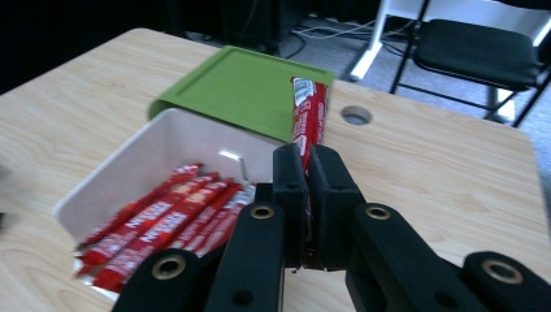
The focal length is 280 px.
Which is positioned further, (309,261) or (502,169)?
(502,169)

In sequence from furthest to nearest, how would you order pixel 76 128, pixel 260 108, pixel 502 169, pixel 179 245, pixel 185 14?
pixel 185 14
pixel 76 128
pixel 502 169
pixel 260 108
pixel 179 245

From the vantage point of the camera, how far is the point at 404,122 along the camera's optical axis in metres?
0.444

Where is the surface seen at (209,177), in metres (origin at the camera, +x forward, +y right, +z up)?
(0.306, -0.070, -0.024)

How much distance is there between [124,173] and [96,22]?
45.60 inches

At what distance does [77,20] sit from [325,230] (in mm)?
1297

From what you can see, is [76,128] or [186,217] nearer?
[186,217]

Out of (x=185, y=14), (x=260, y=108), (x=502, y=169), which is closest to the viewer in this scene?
(x=260, y=108)

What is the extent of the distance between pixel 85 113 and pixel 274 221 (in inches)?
19.32

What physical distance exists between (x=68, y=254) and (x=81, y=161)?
0.443ft

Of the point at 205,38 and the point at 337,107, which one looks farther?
the point at 205,38

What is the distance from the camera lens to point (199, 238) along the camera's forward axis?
0.765 ft

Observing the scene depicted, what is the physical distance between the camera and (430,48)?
971mm

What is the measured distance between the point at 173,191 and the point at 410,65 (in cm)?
181.8

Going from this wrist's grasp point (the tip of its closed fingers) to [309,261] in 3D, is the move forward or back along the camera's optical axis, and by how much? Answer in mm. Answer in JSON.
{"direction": "back", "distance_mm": 25}

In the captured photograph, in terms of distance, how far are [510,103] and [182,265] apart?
1.797 metres

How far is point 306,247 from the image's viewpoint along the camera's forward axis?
0.088m

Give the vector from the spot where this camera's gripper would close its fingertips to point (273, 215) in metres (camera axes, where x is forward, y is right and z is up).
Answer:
(-0.041, -0.009, -0.008)

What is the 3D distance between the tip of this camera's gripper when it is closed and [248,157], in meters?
0.167

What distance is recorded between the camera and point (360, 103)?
476mm

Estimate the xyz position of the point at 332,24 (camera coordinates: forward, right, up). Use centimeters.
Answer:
(216.8, 43.9, 101.4)

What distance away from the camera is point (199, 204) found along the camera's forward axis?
0.260m

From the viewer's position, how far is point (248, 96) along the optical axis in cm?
27.3

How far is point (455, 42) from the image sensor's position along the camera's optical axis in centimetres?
100.9

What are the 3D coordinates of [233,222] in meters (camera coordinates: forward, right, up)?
(0.236, -0.035, -0.056)

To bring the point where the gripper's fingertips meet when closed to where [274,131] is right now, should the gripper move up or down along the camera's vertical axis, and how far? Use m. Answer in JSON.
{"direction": "up", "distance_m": 0.026}

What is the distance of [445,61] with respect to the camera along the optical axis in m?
0.934
